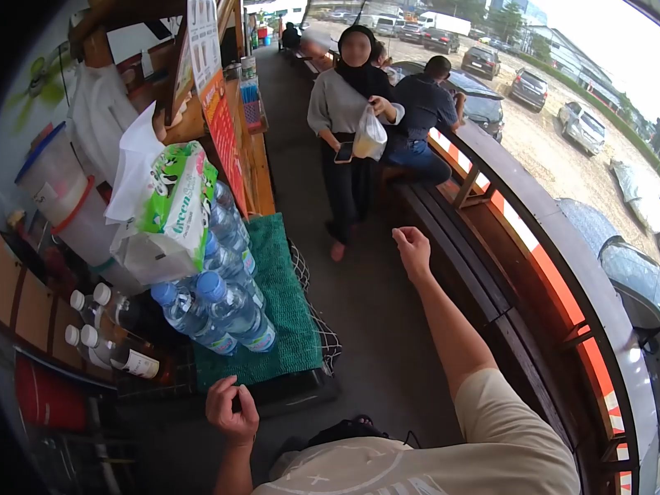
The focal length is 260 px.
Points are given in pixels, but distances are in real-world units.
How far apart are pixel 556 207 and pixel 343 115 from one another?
155.8 cm

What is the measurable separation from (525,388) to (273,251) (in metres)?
1.369

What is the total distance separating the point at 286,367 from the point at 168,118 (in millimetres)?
601

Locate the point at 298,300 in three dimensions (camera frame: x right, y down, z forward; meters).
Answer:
(-0.067, 0.109, 0.517)

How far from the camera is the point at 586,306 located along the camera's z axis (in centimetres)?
83.0

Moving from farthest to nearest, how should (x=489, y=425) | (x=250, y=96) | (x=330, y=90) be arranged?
1. (x=330, y=90)
2. (x=250, y=96)
3. (x=489, y=425)

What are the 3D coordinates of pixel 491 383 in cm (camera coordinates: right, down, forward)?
(23.9, 20.8, 28.7)

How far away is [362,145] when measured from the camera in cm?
96.8

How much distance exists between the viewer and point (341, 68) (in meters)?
1.031

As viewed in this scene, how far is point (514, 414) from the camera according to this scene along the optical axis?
206 mm

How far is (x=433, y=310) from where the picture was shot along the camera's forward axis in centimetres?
46.1

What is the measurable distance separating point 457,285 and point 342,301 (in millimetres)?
782

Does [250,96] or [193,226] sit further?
[250,96]

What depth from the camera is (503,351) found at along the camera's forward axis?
1.011 metres

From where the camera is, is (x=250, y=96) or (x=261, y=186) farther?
(x=261, y=186)

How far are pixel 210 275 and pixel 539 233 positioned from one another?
1.677m

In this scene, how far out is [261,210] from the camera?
3.360 ft

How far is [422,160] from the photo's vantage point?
1757 mm

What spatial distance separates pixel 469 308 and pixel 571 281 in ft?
2.167

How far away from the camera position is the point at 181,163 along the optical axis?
0.916 ft

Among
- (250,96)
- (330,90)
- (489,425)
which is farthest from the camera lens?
(330,90)

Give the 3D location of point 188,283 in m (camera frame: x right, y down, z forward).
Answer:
(-0.194, 0.047, 0.307)

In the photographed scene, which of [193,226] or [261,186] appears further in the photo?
[261,186]
